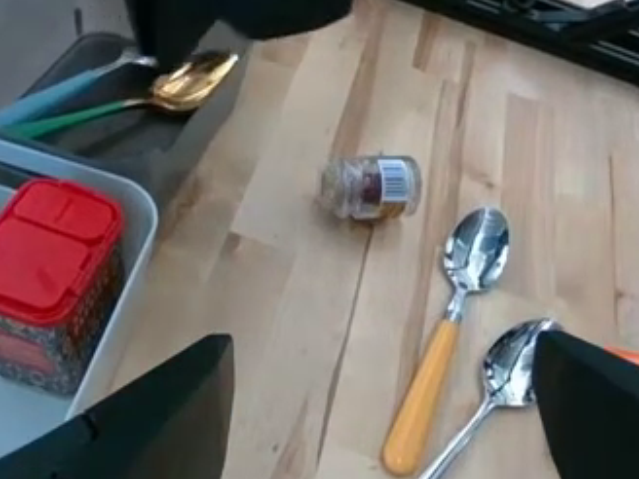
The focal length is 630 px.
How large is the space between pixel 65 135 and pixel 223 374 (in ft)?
1.11

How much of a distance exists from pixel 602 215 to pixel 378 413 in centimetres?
26.1

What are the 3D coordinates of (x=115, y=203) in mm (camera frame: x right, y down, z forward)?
(-90, -16, 280)

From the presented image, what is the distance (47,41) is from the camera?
1.432 feet

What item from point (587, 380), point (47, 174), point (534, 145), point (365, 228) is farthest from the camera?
point (534, 145)

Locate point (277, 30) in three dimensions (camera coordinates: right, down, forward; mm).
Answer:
(-17, -84, 254)

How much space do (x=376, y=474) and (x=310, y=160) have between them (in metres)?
0.22

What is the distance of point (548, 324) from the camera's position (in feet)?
1.23

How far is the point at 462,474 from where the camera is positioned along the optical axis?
0.33 m

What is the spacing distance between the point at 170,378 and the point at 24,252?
0.20 metres

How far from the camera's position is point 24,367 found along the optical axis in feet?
0.94

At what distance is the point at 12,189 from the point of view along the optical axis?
0.31 meters

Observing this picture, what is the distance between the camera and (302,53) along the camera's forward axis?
0.52 m

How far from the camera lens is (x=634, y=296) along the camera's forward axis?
0.44 metres

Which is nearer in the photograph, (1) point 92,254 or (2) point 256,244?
(1) point 92,254

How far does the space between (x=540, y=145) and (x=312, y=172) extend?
0.674ft

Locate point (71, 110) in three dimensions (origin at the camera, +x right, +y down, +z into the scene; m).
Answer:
(-0.159, -0.083, 0.405)

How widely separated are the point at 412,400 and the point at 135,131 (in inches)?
9.62

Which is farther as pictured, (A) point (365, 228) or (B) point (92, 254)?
(A) point (365, 228)

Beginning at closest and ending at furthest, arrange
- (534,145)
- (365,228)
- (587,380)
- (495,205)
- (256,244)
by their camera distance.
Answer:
(587,380), (256,244), (365,228), (495,205), (534,145)

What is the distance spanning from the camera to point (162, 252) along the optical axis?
1.223 feet

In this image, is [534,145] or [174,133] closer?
[174,133]

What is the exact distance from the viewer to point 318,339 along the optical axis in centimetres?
36.2
